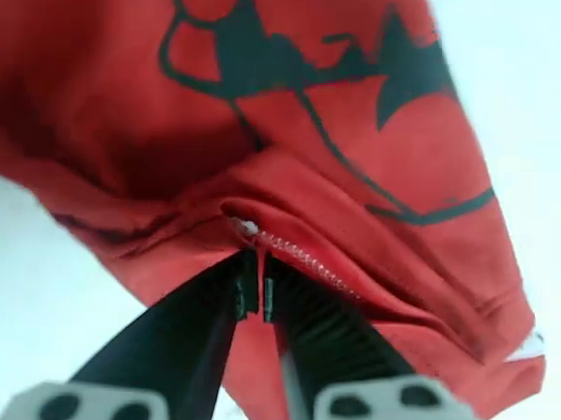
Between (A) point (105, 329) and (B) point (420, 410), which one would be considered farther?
(A) point (105, 329)

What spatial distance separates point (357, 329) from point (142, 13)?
0.352 feet

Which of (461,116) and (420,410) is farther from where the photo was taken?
(461,116)

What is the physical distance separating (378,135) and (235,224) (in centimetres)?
5.5

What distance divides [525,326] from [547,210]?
0.046 m

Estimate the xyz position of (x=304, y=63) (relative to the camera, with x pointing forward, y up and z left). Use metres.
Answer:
(0.138, 0.046, -0.007)

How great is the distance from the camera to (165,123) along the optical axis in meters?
0.139

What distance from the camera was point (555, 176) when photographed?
0.166 meters

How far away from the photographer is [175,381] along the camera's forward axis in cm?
8.0

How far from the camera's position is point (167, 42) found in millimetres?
133

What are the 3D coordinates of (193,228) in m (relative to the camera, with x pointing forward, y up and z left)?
(0.143, -0.006, 0.028)

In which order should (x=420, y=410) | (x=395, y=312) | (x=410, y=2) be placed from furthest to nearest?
(x=395, y=312), (x=410, y=2), (x=420, y=410)

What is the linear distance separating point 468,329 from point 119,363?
0.130 m

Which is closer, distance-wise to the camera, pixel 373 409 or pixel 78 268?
pixel 373 409

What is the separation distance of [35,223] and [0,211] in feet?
0.038

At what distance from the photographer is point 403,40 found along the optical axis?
0.448 ft

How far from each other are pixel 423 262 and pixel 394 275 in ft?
0.037

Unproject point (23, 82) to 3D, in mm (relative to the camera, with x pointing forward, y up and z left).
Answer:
(132, 39, 79)

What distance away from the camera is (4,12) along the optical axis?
0.407 ft

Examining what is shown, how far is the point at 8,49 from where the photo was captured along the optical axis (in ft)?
0.421

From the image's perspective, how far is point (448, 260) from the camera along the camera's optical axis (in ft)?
0.523

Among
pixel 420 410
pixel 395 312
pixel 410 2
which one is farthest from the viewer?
pixel 395 312

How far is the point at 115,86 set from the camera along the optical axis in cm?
13.5
